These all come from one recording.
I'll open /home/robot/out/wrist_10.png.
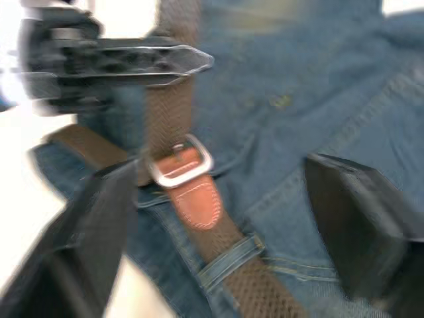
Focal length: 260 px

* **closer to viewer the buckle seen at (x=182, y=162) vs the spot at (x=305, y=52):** The buckle seen at (x=182, y=162).
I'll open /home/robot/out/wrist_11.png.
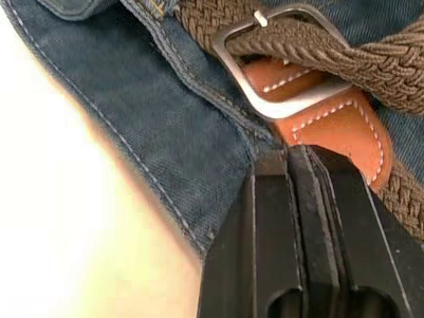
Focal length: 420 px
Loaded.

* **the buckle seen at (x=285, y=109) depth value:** 11.1 centimetres.
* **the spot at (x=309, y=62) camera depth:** 10.6 centimetres.
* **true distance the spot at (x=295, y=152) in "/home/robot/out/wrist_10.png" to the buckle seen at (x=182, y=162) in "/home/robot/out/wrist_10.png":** 10.7 centimetres.
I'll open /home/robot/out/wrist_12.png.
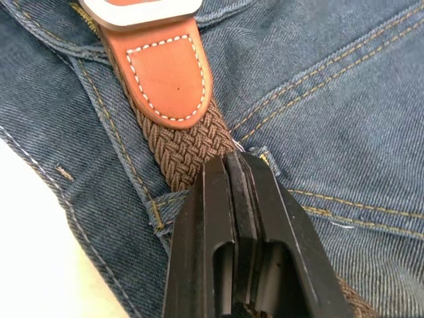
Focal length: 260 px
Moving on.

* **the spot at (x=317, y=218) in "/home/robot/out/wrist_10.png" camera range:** 8.8 centimetres.
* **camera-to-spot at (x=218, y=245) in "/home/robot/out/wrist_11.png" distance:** 6.8 centimetres.
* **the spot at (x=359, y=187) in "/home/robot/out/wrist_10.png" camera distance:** 6.8 centimetres.
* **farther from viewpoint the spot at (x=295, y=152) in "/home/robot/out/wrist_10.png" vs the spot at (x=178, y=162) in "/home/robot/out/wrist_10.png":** The spot at (x=295, y=152) in "/home/robot/out/wrist_10.png".
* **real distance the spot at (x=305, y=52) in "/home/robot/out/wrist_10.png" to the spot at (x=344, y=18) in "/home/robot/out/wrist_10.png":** 7.2 centimetres.
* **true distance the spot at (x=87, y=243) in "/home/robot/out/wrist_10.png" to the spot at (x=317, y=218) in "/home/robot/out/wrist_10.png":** 7.1 centimetres.
